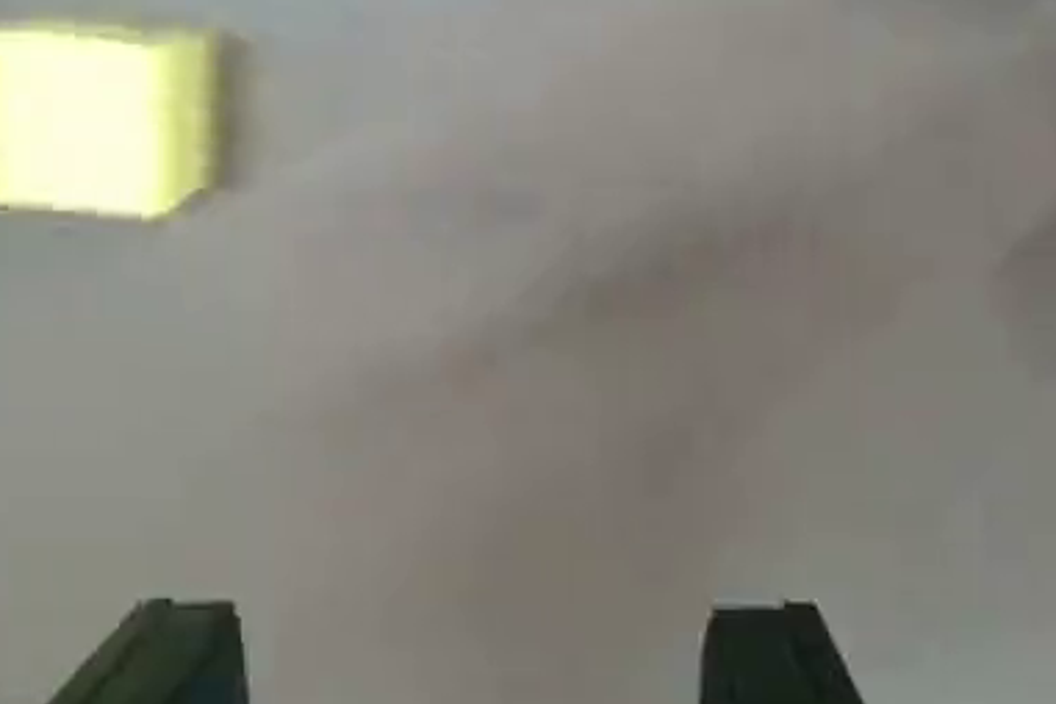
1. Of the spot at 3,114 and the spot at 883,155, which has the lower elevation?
It's the spot at 883,155.
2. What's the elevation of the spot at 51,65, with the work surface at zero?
It's 5.8 centimetres up.
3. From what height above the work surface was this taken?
It's 43.3 centimetres up.
